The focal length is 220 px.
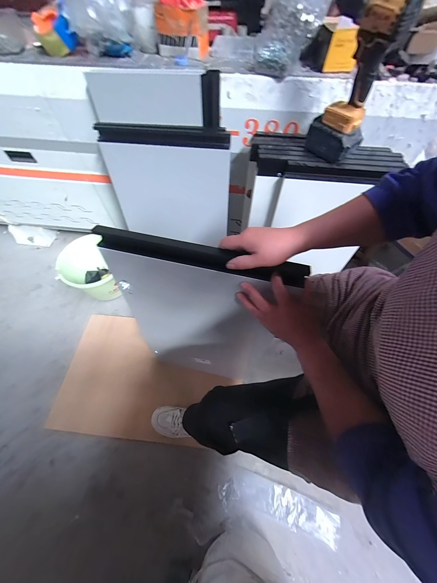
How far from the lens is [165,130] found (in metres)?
0.614

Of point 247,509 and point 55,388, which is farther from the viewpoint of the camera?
point 55,388

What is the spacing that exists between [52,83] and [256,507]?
149.3 cm

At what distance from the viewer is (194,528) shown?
2.401ft

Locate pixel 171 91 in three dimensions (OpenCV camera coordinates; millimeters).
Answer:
(-133, -560, 607)

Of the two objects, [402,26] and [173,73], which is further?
[173,73]

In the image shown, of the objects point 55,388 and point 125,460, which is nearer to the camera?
point 125,460

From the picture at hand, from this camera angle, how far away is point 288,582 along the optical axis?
66.1 centimetres

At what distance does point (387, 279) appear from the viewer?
0.460m

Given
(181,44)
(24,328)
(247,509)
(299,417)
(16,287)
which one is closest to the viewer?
(299,417)

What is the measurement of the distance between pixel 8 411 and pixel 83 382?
34.7cm

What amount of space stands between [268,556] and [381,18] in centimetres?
136.7

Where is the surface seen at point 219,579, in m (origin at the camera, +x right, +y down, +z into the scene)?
(0.003, 0.644, 0.486)

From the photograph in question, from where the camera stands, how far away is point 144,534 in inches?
28.66

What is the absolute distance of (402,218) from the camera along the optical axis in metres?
0.310

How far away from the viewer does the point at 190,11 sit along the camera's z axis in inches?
21.73

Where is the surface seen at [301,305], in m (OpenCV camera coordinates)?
(0.154, 0.025, 0.405)

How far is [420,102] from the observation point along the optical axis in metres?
0.567

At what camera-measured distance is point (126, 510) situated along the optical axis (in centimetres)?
78.6

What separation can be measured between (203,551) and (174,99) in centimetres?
144.6

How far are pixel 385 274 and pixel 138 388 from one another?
96.9 centimetres

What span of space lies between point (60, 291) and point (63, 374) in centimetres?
43.8

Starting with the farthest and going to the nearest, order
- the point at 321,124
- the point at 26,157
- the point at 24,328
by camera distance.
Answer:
the point at 24,328, the point at 26,157, the point at 321,124
